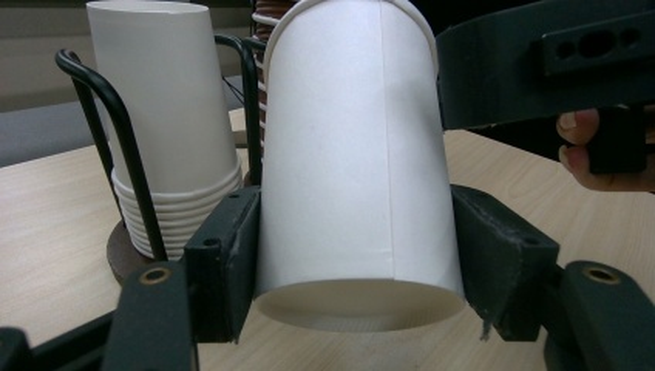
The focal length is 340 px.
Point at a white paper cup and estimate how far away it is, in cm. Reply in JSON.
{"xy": [357, 265], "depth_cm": 6.7}
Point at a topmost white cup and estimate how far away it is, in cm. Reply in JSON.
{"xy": [153, 34], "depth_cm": 14.7}
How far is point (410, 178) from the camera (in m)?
0.08
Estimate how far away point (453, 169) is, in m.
0.36
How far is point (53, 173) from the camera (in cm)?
30.1
